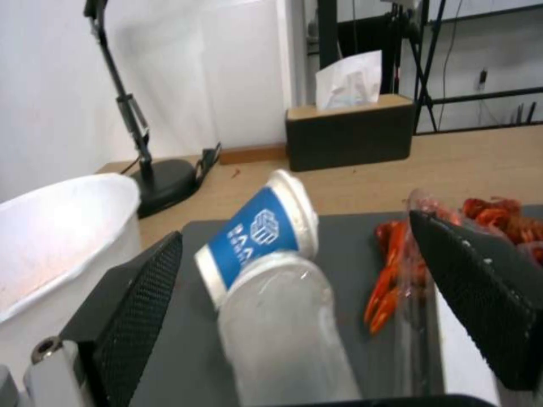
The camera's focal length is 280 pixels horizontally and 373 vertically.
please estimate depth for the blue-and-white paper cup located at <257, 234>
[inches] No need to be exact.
11 inches.
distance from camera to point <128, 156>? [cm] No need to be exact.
70 centimetres.
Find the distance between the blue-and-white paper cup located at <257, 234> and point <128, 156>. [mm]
559 millimetres.
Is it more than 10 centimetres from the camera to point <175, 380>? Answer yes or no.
Yes.
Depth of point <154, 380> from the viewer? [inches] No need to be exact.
10 inches.
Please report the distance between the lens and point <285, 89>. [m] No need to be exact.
0.56 metres.
